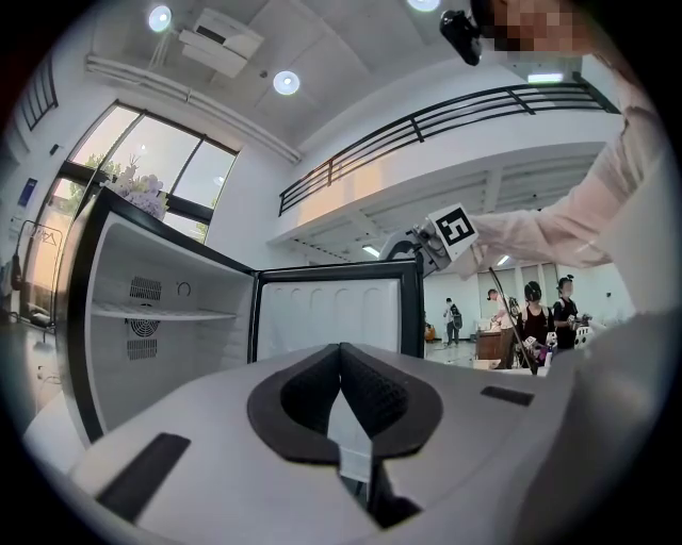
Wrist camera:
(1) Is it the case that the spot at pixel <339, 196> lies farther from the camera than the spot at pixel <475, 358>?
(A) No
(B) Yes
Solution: (A)
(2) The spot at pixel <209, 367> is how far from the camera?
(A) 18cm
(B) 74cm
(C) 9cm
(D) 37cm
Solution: (D)
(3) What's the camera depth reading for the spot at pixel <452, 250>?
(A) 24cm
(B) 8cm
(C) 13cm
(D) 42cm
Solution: (A)
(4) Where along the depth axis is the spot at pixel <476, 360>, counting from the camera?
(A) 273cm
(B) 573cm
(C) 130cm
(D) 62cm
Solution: (A)
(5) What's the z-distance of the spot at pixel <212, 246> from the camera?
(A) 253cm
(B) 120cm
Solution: (A)
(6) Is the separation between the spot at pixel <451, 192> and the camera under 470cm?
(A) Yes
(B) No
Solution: (A)
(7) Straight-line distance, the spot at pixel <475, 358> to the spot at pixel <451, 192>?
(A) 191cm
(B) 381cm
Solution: (B)
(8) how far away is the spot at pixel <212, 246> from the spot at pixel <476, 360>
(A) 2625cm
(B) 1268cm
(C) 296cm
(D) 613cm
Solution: (D)
